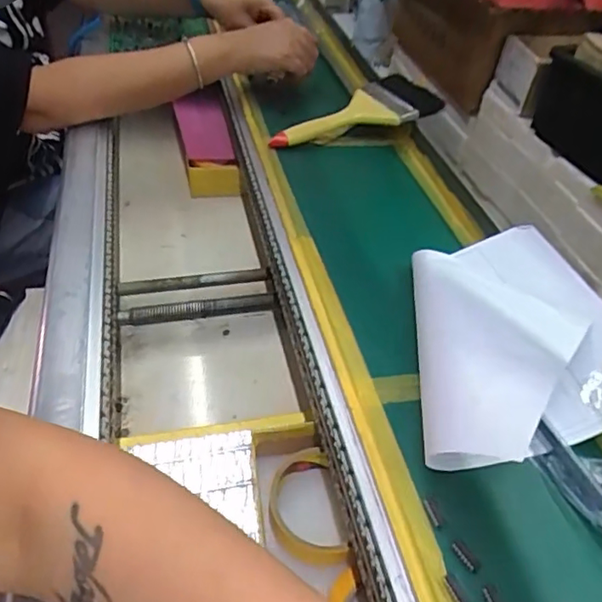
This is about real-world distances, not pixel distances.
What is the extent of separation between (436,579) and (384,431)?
9.9 cm

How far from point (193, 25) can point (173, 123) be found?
0.210 m

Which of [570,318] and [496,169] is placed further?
[496,169]

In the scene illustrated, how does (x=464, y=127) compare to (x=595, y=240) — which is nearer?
(x=595, y=240)

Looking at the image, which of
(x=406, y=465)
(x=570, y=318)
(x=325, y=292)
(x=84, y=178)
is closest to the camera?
(x=406, y=465)

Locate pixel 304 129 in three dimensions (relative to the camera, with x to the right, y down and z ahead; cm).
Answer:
(0.5, -21.3, 71.1)

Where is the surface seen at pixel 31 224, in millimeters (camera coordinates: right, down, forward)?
(-423, -121, 899)

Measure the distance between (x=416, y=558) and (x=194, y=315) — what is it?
0.348 metres

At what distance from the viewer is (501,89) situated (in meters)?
0.640

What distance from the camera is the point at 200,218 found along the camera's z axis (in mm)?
786

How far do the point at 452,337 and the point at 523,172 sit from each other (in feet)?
1.042

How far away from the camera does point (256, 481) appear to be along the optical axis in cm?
49.1

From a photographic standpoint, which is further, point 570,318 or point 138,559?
point 570,318

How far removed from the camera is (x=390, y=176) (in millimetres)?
679

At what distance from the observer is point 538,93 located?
579 mm

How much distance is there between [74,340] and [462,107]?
1.883 feet

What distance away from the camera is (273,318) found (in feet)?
2.075

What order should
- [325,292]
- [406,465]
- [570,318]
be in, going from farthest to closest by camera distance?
1. [325,292]
2. [570,318]
3. [406,465]

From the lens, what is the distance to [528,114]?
0.609 metres

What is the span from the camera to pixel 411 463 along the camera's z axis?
0.377 metres

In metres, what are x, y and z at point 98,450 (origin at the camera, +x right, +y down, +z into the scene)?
(-0.102, 0.075, 0.288)

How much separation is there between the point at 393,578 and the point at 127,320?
0.373 m

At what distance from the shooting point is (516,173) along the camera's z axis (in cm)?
65.3
